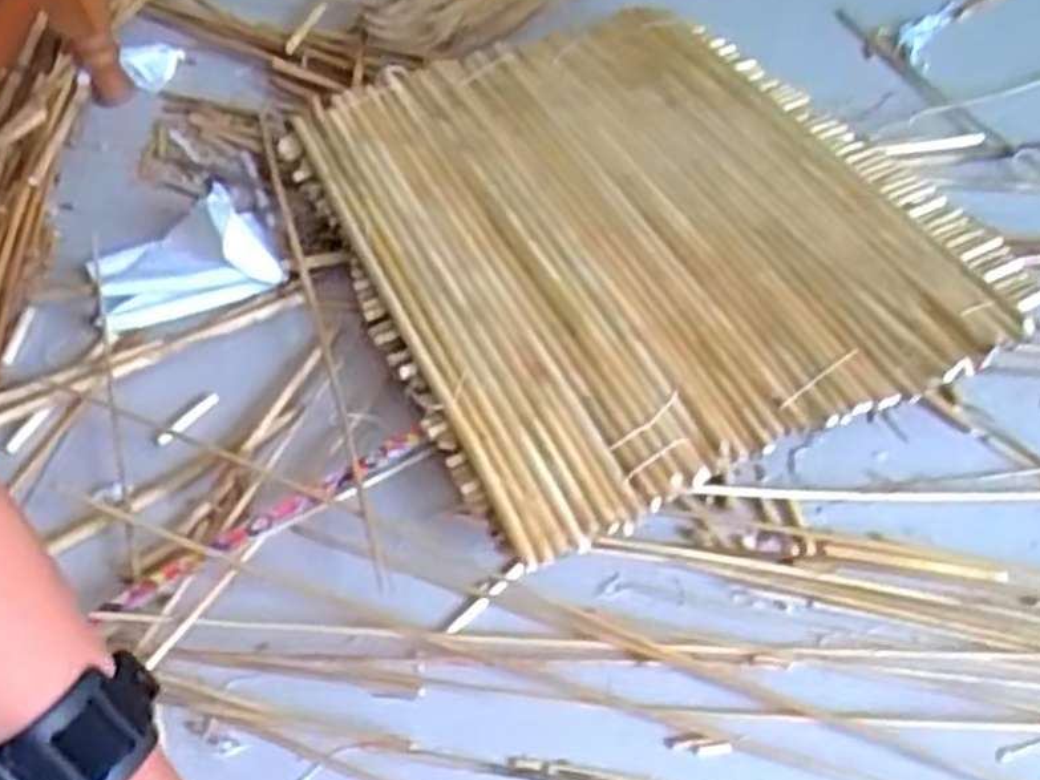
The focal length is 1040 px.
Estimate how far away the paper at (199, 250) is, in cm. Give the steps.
Opposite edges: (99, 320), (262, 226)
Actual span ≈ 15.0 cm
Apparent span = √((262 − 99)² + (320 − 226)²) = 188 px
Distance from the camera = focal length × actual span ÷ apparent span = 1040 × 15.0 ÷ 188 = 83.0 cm
